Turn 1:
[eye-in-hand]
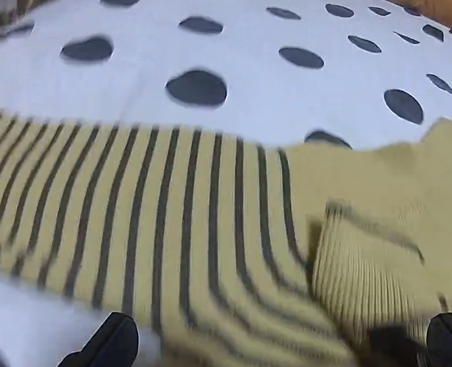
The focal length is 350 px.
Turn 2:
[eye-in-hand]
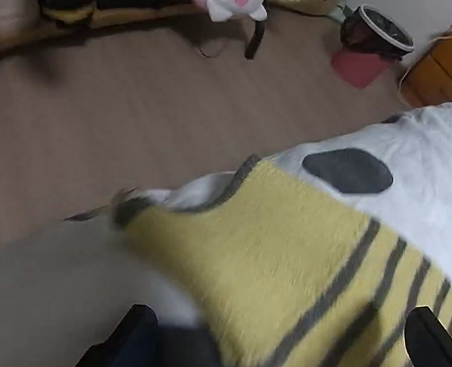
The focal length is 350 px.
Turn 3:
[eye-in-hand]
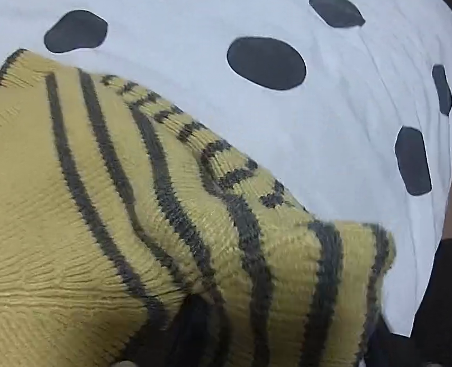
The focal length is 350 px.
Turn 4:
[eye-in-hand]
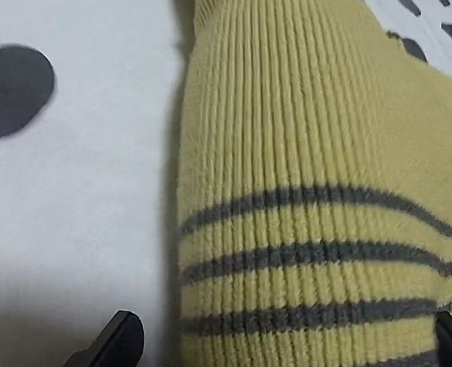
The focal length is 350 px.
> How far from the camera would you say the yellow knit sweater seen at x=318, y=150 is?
9.8 cm.
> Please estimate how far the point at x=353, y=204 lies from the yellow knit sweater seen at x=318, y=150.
1.9 cm.
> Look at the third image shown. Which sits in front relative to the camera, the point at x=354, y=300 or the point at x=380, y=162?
The point at x=354, y=300.
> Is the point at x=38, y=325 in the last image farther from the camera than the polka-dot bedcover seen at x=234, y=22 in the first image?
No.
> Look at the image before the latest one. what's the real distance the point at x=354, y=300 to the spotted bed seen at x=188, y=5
30.6 cm.
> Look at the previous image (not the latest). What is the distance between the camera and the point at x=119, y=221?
14.1 cm.
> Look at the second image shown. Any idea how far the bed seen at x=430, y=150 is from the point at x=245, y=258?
20.0 cm.
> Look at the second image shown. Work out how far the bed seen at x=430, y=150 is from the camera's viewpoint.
24.2 cm.
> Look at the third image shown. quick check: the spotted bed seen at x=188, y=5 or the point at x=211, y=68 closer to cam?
The point at x=211, y=68.
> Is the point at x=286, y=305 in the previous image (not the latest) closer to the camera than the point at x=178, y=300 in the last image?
Yes.
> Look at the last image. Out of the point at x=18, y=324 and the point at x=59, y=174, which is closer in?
The point at x=18, y=324.
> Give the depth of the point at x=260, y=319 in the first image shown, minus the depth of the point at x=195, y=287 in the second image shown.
6.8 cm.
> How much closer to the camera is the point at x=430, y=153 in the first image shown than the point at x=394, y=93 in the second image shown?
110.8 cm.
